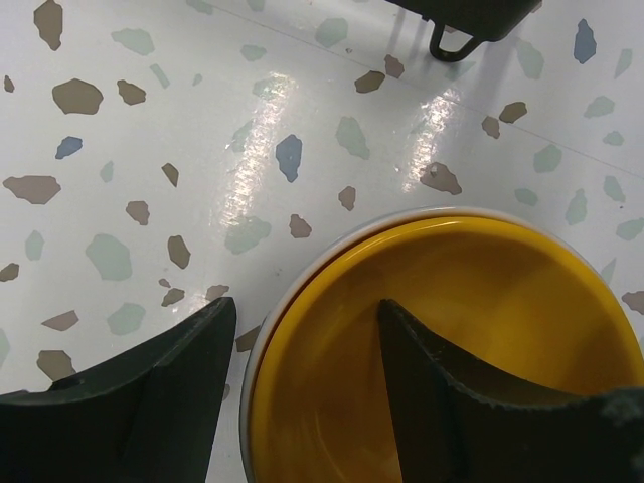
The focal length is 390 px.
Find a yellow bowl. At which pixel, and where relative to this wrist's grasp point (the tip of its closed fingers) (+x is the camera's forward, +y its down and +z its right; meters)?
[484, 332], offset (0.009, 0.011, 0.071)

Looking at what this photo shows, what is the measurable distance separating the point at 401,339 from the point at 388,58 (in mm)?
123

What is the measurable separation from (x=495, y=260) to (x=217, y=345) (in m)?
0.101

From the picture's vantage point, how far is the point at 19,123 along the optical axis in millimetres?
155

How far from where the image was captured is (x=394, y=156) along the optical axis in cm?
17.1

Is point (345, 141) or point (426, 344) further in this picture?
point (345, 141)

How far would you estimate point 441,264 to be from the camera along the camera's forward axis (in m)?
0.146

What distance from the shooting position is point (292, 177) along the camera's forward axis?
16.7 cm

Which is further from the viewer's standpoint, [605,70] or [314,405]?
[605,70]

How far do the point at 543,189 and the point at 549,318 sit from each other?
0.211 feet

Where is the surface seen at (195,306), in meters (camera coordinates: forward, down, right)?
(0.164, 0.026, -0.056)

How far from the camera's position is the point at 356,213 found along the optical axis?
0.170 meters

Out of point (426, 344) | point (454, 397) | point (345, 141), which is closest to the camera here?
point (454, 397)

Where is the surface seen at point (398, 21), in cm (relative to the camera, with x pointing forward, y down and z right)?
(17.0, -9.8, 3.1)

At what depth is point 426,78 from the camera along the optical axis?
17.2 cm

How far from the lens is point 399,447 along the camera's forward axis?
0.113 metres

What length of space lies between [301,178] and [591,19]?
154mm

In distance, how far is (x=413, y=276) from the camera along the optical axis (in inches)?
5.80
